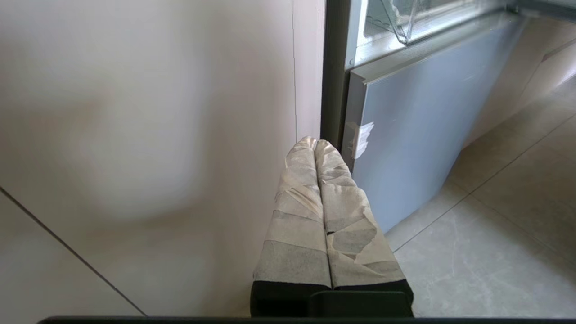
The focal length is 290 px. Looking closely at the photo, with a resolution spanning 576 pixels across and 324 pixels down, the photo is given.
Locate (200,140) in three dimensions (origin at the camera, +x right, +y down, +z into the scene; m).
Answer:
(-0.144, -0.044, 0.488)

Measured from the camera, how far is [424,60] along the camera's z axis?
59.1cm

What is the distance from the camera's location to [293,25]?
0.466 meters

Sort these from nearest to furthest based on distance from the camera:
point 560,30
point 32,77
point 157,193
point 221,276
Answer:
point 32,77 → point 157,193 → point 221,276 → point 560,30

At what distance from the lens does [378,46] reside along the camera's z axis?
0.586 meters

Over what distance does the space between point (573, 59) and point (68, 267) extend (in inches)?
94.52

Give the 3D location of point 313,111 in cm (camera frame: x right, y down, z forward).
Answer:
(5.5, -11.7, 62.0)

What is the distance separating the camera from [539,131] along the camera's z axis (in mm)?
1532

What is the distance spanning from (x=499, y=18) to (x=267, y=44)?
0.654 metres

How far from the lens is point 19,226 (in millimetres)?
390

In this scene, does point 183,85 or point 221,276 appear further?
point 221,276

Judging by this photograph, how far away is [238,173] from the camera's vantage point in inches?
23.24

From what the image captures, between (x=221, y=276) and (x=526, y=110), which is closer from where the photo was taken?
(x=221, y=276)

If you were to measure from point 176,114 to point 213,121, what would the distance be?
64 millimetres

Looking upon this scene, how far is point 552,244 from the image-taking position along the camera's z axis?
1.126 metres

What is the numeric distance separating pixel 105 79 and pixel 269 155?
331 millimetres

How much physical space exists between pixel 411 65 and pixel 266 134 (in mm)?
318

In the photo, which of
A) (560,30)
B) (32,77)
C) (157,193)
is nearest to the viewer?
(32,77)

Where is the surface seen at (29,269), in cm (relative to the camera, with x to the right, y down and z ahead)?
(-38.6, 15.3, 43.5)

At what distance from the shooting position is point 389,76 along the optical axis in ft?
1.821

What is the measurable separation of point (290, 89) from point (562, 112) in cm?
188.8

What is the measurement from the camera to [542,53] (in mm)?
1253

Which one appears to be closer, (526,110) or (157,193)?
(157,193)
